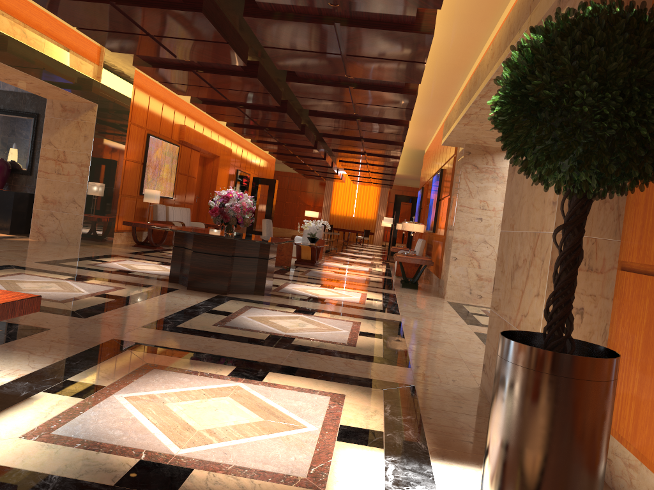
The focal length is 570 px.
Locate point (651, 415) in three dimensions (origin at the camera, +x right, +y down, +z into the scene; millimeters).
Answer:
(1357, 806, 2364)

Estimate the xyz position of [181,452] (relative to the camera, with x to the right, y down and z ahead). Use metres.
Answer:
(-0.64, 1.02, 2.51)

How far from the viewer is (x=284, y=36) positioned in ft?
22.8

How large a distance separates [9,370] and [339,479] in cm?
210

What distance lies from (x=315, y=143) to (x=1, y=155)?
890cm

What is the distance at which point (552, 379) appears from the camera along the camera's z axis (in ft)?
5.87

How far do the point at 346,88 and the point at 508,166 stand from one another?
10.2ft

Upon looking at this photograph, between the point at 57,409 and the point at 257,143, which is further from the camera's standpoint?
the point at 257,143

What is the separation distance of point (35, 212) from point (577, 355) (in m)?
11.0

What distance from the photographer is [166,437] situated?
2651 mm

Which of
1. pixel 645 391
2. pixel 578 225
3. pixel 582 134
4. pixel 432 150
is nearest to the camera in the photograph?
pixel 582 134

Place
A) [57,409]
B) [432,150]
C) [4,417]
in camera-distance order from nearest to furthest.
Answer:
[4,417] < [57,409] < [432,150]

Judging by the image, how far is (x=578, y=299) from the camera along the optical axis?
2.95 metres

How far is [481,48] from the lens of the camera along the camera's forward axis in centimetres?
913

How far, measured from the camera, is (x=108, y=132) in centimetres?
1136

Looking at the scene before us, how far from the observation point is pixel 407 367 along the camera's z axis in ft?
15.1

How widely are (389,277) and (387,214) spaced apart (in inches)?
866

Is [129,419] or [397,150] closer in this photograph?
[129,419]

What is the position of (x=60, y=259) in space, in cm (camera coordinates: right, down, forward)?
(-403, 56, 857)

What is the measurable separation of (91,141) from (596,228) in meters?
9.98

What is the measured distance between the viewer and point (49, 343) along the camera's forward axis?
3.96m

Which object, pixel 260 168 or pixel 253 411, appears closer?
pixel 253 411

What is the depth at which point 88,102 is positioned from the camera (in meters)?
10.7
